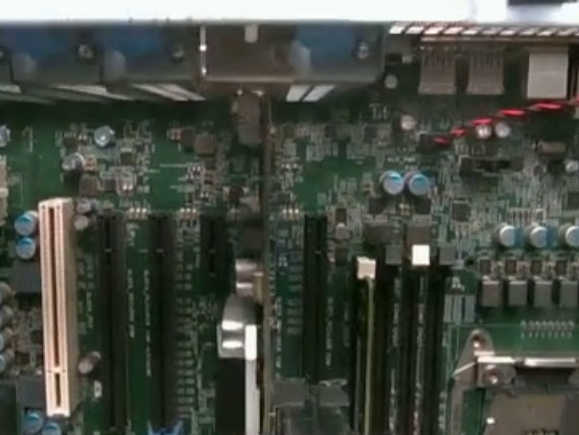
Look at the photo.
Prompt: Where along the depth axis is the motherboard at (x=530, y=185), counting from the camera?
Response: 10 in

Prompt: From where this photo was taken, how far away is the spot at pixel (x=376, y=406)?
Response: 10 in

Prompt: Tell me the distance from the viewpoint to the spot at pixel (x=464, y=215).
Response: 10 in

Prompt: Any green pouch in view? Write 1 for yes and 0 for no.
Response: 0

